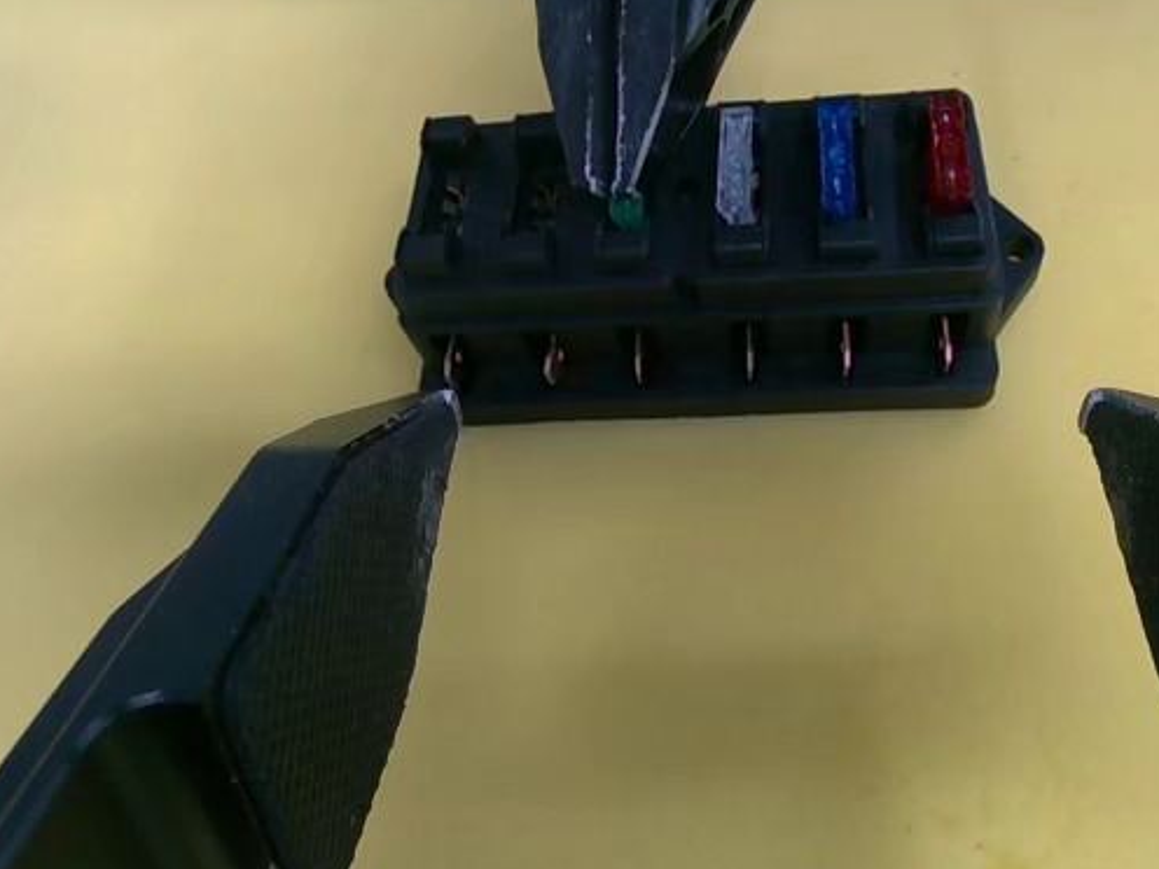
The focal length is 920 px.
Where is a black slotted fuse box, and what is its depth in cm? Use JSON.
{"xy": [819, 258], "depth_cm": 13.3}
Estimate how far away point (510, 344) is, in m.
0.144
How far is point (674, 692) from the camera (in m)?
0.128
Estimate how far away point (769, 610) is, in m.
0.134
